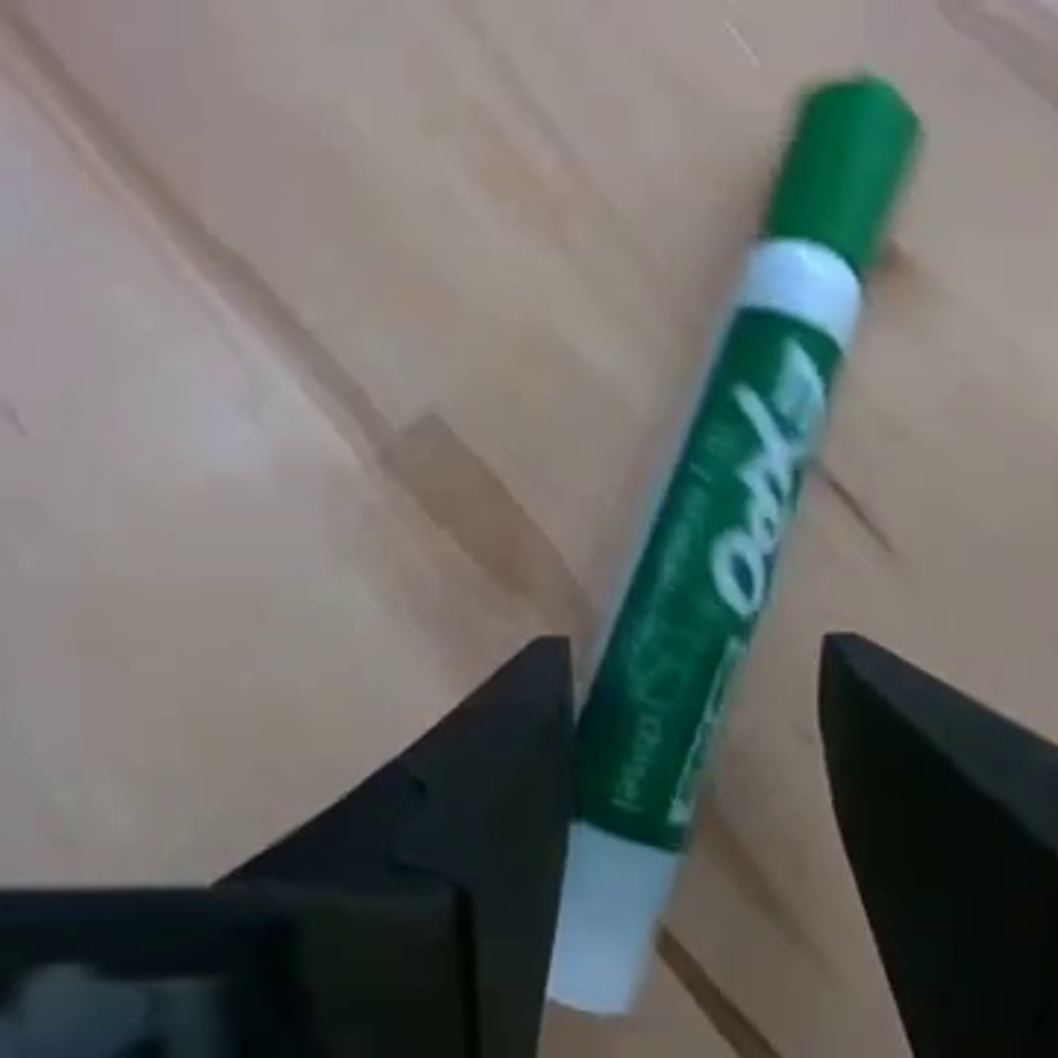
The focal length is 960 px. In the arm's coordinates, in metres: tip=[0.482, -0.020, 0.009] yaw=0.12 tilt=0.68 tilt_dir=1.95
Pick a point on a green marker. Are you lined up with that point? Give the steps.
Green marker: pixel (712, 601)
Going straight down, the gripper lands at: (716, 684)
Gap right in the picture: about 0.000 m
Gap up in the picture: about 0.009 m
Picture right, in the arm's axes = (cos(yaw), sin(yaw)) = (cos(0.12), sin(0.12)) = (0.993, 0.120)
Picture up, in the arm's axes = (-sin(yaw), cos(yaw)) = (-0.120, 0.993)
Move = gap right * picture right + gap up * picture up = 0.000 * (0.993, 0.120) + 0.009 * (-0.120, 0.993) = (-0.001, 0.009) m
New position = tip + move = (0.482, -0.020) + (-0.001, 0.009) = (0.481, -0.011) m
Distance to move = sqrt((-0.001)^2 + 0.009^2) = 0.009 m
Lined up (within 0.02 m)? 0.009 < 0.02, so yes
